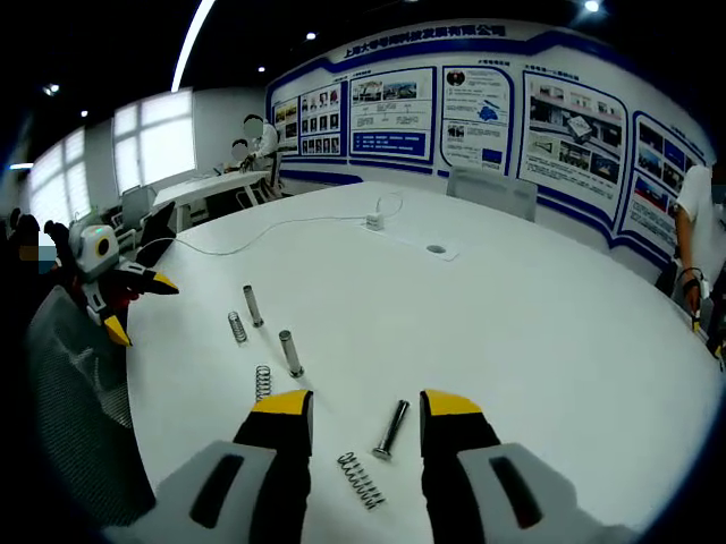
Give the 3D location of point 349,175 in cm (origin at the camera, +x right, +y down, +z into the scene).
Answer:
(-22.6, -135.8, 286.8)

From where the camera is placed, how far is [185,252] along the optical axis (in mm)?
489

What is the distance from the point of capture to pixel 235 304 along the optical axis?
323mm

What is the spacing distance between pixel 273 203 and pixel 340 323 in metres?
0.720

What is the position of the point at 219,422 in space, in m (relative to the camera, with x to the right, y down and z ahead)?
(-0.143, 0.137, 0.169)

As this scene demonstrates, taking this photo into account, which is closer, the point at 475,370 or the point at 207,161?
the point at 475,370

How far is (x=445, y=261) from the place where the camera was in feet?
1.474

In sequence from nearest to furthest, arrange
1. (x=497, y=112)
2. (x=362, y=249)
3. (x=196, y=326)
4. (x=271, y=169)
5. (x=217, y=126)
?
(x=196, y=326), (x=362, y=249), (x=497, y=112), (x=271, y=169), (x=217, y=126)

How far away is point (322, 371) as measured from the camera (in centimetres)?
23.6

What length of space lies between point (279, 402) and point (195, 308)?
0.321 m

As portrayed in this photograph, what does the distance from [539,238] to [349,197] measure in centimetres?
69.1

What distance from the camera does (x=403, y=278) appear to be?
39.4cm

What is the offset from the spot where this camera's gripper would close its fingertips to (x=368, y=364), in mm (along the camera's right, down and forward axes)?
(-3, 28, 121)

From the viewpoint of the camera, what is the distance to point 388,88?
6.320 ft

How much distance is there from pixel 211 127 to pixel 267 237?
14.484 feet

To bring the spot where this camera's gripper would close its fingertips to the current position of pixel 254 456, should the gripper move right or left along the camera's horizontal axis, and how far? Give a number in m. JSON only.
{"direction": "left", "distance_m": 0.038}

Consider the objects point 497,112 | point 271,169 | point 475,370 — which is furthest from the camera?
point 271,169

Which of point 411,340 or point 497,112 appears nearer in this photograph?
point 411,340

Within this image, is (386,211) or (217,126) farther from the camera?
(217,126)

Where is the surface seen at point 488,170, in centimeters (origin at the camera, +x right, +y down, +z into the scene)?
(104.2, -95.1, 172.3)

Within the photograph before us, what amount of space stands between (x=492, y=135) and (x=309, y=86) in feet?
9.095

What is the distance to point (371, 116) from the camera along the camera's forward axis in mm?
2242

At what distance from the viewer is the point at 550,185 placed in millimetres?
1384

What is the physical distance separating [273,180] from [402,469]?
271.5 centimetres

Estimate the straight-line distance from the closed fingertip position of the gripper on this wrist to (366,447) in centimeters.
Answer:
8.9

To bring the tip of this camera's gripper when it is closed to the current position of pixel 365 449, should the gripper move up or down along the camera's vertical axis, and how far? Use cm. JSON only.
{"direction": "down", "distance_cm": 8.0}

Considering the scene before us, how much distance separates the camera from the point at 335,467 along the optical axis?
0.149m
